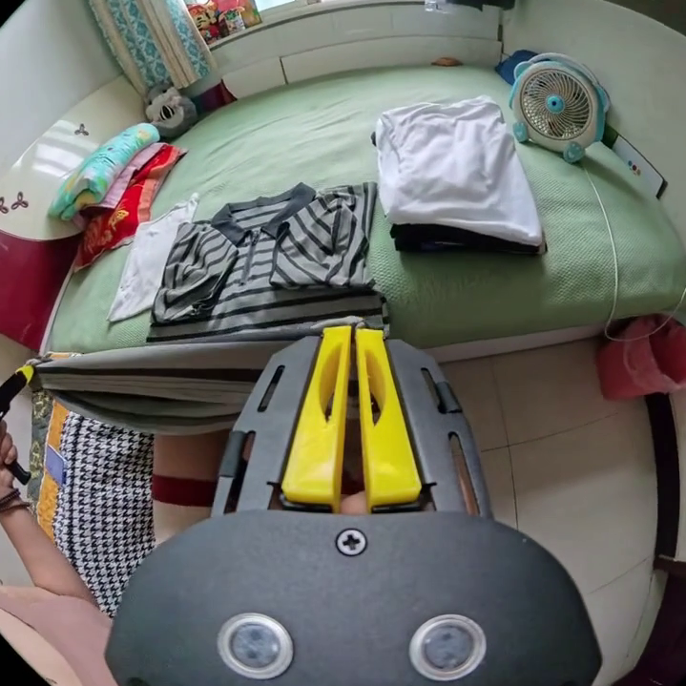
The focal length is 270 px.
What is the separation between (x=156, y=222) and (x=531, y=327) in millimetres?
1050

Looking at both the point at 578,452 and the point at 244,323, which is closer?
the point at 244,323

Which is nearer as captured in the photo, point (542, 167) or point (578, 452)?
point (542, 167)

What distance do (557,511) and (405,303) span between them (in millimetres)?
815

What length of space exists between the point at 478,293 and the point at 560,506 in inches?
29.55

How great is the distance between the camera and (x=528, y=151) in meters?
0.490

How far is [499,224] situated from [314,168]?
0.496 m

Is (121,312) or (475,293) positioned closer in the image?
(475,293)

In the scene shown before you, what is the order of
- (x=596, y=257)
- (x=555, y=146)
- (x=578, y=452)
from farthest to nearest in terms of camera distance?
(x=578, y=452) > (x=555, y=146) > (x=596, y=257)

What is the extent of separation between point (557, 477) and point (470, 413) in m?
0.367

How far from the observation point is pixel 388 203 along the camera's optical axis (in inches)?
13.02

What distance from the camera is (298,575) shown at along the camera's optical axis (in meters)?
0.041

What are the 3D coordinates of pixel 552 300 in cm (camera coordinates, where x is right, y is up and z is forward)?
(37.3, 7.6, 38.2)

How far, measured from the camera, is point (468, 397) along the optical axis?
0.761 metres

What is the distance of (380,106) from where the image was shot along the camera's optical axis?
0.723 meters

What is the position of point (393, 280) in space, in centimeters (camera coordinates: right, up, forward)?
(8.4, 10.4, 43.2)

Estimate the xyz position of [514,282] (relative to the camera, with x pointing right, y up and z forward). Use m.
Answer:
(0.293, 0.103, 0.391)

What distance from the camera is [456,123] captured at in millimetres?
378

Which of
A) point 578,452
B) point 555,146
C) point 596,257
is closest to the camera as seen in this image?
point 596,257

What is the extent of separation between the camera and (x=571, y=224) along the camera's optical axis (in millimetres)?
388

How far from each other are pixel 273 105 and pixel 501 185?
47.54 inches

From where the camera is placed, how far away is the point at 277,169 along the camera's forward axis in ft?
2.101

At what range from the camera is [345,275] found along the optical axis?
44.4 centimetres
